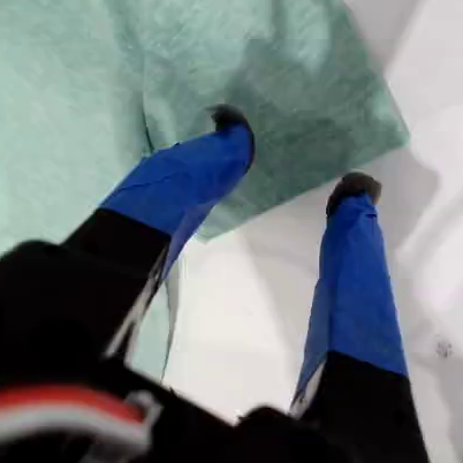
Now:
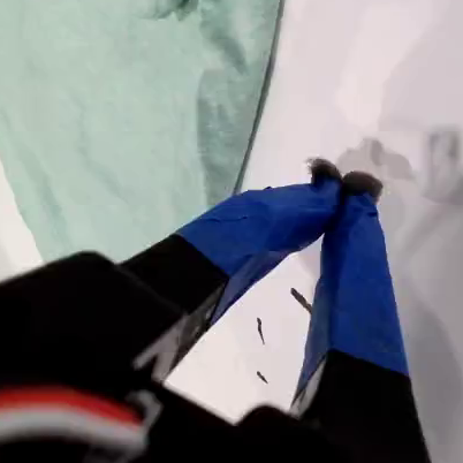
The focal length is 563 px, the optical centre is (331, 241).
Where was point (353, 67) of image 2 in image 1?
[245, 260]
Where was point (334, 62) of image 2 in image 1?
[229, 255]
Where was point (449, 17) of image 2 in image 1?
[305, 237]
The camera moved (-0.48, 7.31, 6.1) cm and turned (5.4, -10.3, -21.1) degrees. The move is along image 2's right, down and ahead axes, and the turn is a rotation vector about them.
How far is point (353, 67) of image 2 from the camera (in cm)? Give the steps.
Match in image 1: (245, 260)
Lens distortion: small
Corrected for the turn = (245, 260) rotated by (-5.4, 10.3, 21.1) degrees = (334, 298)
Disparity in y = 298 - 67 = 231 px
Pixels from centre = 298 - 241 = 57 px
Depth = (focal length * move down - pixels from centre * move ahead) / disparity = (563 * 7.31 - 57 * 6.1) / 231 = (4115.53 - 347.7) / 231 = 3767.83 / 231 = 16.3 cm
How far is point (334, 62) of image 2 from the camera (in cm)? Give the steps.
Match in image 1: (229, 255)
Lens distortion: small
Corrected for the turn = (229, 255) rotated by (-5.4, 10.3, 21.1) degrees = (321, 288)
Disparity in y = 288 - 62 = 226 px
Pixels from centre = 288 - 241 = 47 px
Depth = (focal length * move down - pixels from centre * move ahead) / disparity = (563 * 7.31 - 47 * 6.1) / 226 = (4115.53 - 286.7) / 226 = 3828.83 / 226 = 16.9 cm
